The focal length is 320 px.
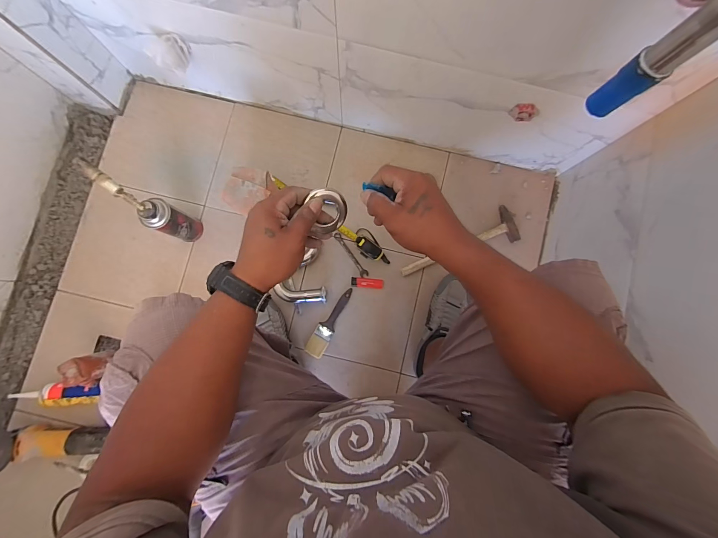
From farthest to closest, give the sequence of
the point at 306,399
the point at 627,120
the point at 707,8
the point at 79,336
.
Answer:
the point at 79,336
the point at 627,120
the point at 306,399
the point at 707,8

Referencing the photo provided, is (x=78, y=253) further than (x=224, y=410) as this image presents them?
Yes

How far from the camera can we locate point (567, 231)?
2.519 ft

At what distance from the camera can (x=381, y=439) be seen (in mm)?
309

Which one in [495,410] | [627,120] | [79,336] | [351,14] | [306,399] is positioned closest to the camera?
[495,410]

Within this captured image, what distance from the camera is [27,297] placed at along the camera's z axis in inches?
33.21

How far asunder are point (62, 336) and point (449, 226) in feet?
3.284

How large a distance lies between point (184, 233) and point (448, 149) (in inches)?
27.92

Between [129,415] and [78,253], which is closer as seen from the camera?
[129,415]

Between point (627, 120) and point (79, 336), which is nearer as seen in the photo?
point (627, 120)

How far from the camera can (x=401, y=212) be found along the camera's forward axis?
35.5 centimetres

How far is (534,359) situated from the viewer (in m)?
0.324

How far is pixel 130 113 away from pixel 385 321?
89.1 cm

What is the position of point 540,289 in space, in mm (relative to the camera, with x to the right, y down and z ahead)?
(183, 21, 328)

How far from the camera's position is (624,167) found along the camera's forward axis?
2.099 ft

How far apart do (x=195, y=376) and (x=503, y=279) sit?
32.1 cm

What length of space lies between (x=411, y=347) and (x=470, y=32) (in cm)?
66.3

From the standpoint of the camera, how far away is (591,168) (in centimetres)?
73.7

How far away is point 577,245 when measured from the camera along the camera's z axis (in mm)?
719

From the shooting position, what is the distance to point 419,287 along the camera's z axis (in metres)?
0.845

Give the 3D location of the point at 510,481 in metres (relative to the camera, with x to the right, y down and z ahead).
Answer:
(0.119, 0.166, 0.254)

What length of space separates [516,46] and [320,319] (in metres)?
0.675

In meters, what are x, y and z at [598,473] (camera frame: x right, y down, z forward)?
(0.184, 0.157, 0.248)
